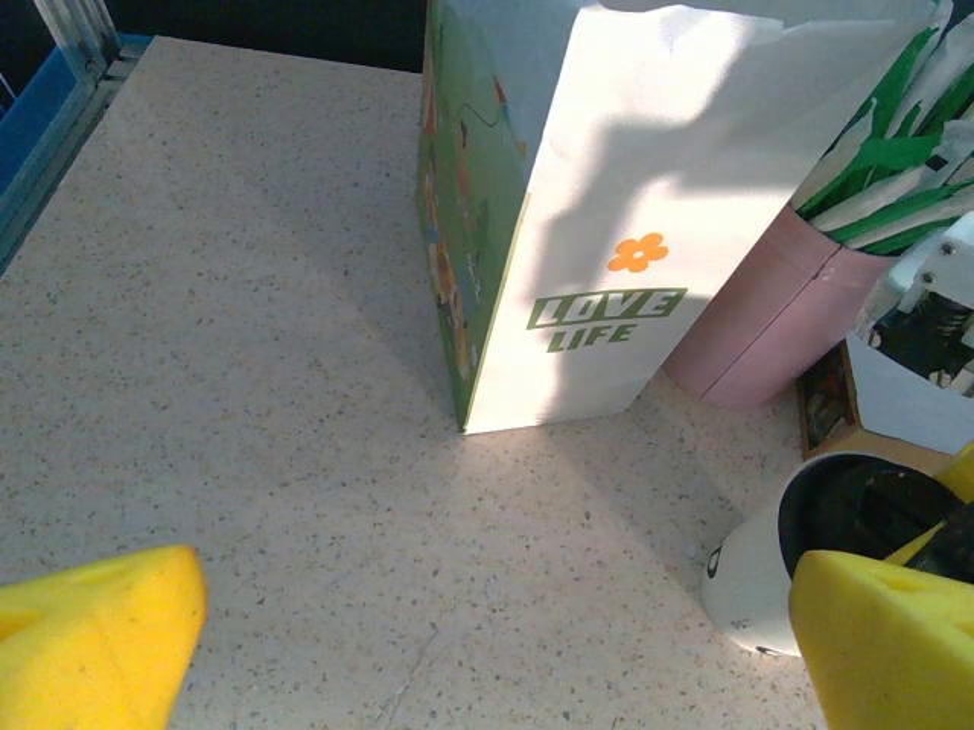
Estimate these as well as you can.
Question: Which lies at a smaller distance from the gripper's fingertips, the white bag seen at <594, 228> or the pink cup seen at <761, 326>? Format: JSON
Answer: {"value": "white bag"}

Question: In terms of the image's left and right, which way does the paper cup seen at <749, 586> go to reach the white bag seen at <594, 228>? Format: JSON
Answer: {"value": "left"}

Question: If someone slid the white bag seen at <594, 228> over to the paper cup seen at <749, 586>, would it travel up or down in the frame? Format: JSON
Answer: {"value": "down"}

